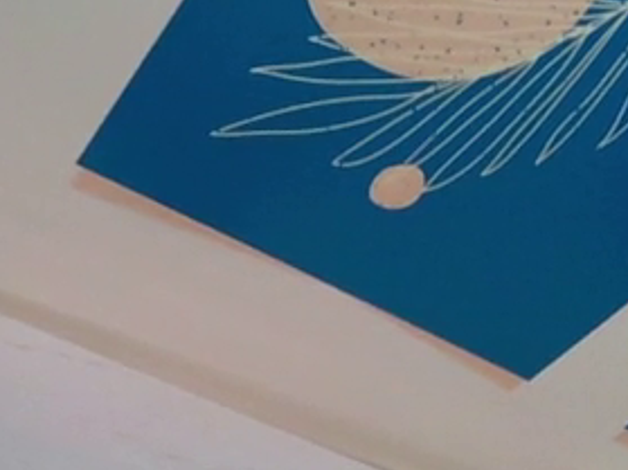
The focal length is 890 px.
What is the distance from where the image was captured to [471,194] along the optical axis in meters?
0.612

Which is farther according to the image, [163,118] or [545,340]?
[545,340]

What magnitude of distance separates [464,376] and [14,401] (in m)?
0.363

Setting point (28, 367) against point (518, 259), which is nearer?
point (28, 367)

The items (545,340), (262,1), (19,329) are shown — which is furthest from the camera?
(545,340)

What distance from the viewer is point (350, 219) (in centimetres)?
60.5

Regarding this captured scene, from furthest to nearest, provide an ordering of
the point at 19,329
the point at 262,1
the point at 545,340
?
1. the point at 545,340
2. the point at 19,329
3. the point at 262,1

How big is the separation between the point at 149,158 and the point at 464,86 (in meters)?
0.192

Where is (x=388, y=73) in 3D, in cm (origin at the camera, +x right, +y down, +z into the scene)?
(4.1, -9.3, 54.3)

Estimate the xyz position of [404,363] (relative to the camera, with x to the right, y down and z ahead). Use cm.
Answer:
(6.8, 10.0, 70.3)

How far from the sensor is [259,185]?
57.3cm

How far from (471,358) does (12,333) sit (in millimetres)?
354

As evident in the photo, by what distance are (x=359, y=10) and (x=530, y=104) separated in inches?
5.13

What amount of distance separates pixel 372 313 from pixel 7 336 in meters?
0.263

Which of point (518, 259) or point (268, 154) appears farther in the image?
point (518, 259)

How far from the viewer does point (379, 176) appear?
0.587 metres

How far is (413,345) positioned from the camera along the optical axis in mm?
692

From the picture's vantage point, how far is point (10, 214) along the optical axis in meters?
0.546

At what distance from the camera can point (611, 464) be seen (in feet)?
2.758

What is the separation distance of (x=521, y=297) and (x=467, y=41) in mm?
220

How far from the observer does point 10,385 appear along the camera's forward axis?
1.763 feet

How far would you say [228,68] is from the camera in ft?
1.702

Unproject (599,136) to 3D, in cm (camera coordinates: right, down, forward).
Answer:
(17.6, -6.0, 60.3)
